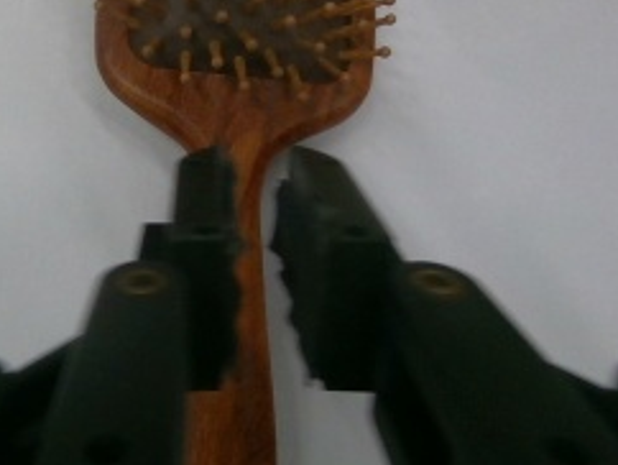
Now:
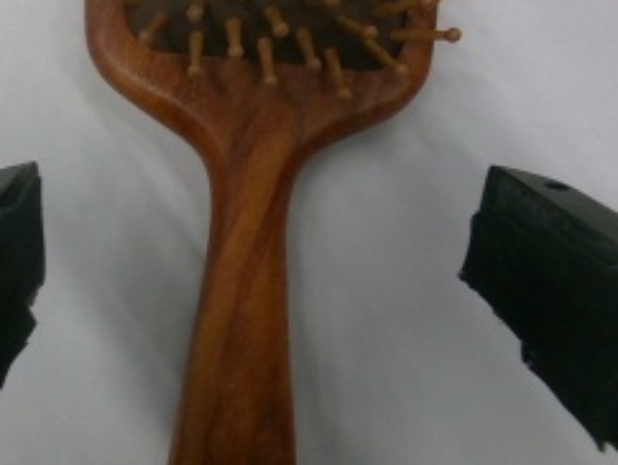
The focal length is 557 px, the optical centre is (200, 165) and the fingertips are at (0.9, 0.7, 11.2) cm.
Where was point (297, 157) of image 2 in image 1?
[267, 152]
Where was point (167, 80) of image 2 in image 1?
[162, 90]
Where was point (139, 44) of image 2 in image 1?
[139, 61]
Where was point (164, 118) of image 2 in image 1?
[159, 122]
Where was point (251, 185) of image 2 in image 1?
[230, 173]
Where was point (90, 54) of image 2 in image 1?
[99, 70]
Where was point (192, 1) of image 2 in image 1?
[182, 24]
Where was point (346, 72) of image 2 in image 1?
[304, 83]
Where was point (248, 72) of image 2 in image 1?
[227, 84]
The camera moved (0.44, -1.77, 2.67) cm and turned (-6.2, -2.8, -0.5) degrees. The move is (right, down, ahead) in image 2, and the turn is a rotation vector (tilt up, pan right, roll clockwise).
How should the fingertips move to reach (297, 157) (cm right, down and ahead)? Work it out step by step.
Match in image 1: (267, 152)
Lens distortion: small
With the camera's turn undone = (267, 152) rotated by (6.2, 2.8, 0.5) degrees = (296, 92)
Parallax in y = 92 - 157 = -65 px
Pixels from centre = 92 - 165 = -73 px
Depth = (focal length * move down - pixels from centre * move ahead) / parallax = (557 * (-1.77) - (-73) * 2.67) / (-65) = (-985.89 - (-194.91)) / (-65) = -790.98 / (-65) = 12.2 cm
Right of the camera = (x - centre x) * depth / focal length = (297 - 200) * 12.2 / 557 = 2.1 cm
Down from the camera = (y - centre y) * depth / focal length = (157 - 165) * 12.2 / 557 = -0.2 cm
From the fingertips = (right, down, depth) - fingertips = (2.1, -0.2, 12.2) - (0.9, 0.7, 11.2) = (1.2, -0.9, 1.0) cm
Between the fingers? maybe
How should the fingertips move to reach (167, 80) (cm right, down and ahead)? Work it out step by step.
Match in image 1: (162, 90)
Lens distortion: small
With the camera's turn undone = (162, 90) rotated by (6.2, 2.8, 0.5) degrees = (190, 27)
Parallax in y = 27 - 80 = -53 px
Pixels from centre = 27 - 165 = -138 px
Depth = (focal length * move down - pixels from centre * move ahead) / parallax = (557 * (-1.77) - (-138) * 2.67) / (-53) = (-985.89 - (-368.46)) / (-53) = -617.43 / (-53) = 11.6 cm
Right of the camera = (x - centre x) * depth / focal length = (167 - 200) * 11.6 / 557 = -0.7 cm
Down from the camera = (y - centre y) * depth / focal length = (80 - 165) * 11.6 / 557 = -1.8 cm
From the fingertips = (right, down, depth) - fingertips = (-0.7, -1.8, 11.6) - (0.9, 0.7, 11.2) = (-1.6, -2.5, 0.4) cm
Between the fingers? no
